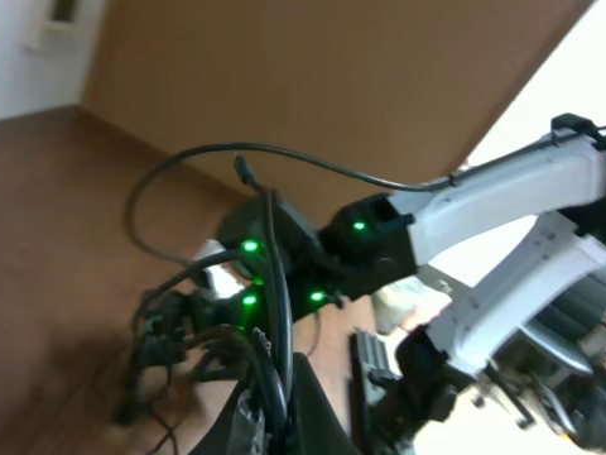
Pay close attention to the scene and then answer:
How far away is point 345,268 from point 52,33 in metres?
0.754

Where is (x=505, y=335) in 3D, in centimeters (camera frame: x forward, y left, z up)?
(46.3, -22.5, -12.0)

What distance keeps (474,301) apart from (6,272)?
54.0 cm

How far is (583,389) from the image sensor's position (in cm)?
282.3

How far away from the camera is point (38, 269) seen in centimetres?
48.9

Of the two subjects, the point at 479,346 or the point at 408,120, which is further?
the point at 408,120

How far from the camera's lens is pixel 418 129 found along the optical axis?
2.936ft

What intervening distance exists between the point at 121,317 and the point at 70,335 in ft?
0.218

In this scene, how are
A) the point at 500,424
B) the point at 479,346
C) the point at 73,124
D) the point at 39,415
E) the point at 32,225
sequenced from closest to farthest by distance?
the point at 39,415
the point at 479,346
the point at 32,225
the point at 73,124
the point at 500,424

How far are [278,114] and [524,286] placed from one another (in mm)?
647

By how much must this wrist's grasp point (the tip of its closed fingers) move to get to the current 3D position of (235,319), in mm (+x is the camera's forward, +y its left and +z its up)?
(297, 61, -54)

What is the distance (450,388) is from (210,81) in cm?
77.2

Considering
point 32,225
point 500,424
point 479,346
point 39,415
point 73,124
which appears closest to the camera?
point 39,415

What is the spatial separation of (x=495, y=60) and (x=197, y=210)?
2.180 feet

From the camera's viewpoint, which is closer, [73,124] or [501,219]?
[501,219]

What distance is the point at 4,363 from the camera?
1.235 feet

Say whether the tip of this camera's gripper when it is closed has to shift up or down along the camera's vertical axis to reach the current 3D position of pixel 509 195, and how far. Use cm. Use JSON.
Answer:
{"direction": "up", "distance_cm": 6.3}

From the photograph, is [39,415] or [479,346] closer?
[39,415]

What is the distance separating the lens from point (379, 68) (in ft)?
2.792

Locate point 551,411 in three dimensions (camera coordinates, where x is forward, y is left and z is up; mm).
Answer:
(2776, -1657, -1229)

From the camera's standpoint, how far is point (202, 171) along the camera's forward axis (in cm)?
99.9

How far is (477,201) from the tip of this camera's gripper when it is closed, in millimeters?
322

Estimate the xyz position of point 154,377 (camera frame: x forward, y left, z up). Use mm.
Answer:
(451, 166, -167)

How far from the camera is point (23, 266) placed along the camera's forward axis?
48.3 cm

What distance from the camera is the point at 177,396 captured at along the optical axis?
1.465 feet

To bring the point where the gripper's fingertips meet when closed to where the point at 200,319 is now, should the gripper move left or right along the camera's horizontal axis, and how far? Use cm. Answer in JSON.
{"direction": "left", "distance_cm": 9.3}

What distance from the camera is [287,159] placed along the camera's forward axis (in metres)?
0.971
